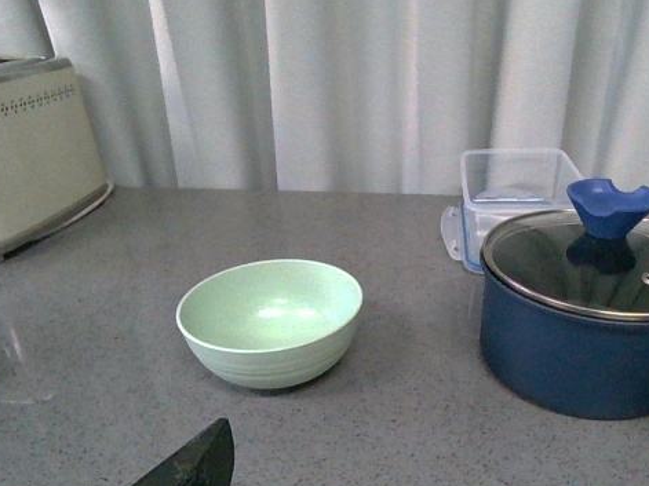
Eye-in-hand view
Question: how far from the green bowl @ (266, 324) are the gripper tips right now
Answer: The fingertips are 37.9 centimeters from the green bowl @ (266, 324).

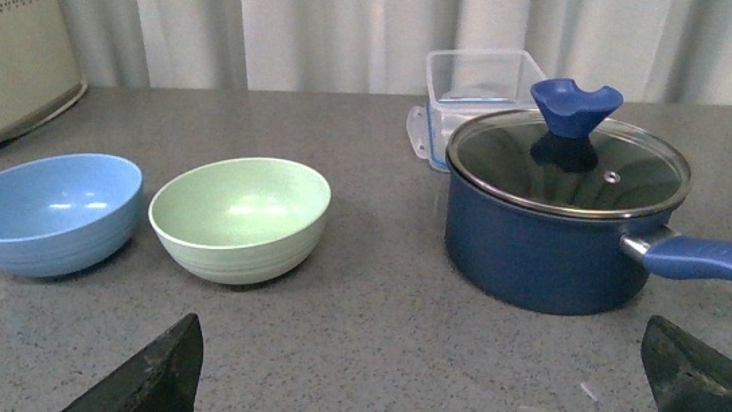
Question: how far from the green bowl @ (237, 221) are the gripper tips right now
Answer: The fingertips are 37.8 centimeters from the green bowl @ (237, 221).

